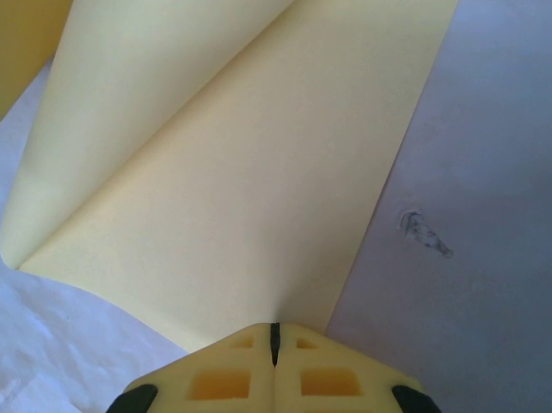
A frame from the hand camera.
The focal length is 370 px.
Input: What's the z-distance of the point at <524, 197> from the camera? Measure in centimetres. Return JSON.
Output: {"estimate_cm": 6.6}
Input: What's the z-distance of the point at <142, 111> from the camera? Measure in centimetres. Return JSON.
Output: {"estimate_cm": 9.0}
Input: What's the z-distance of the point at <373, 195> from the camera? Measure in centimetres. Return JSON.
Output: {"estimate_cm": 7.7}
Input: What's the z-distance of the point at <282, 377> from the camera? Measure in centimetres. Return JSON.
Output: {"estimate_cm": 6.6}
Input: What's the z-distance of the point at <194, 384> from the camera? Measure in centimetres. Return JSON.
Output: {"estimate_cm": 6.8}
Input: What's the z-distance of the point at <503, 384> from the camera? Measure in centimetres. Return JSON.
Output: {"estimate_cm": 7.4}
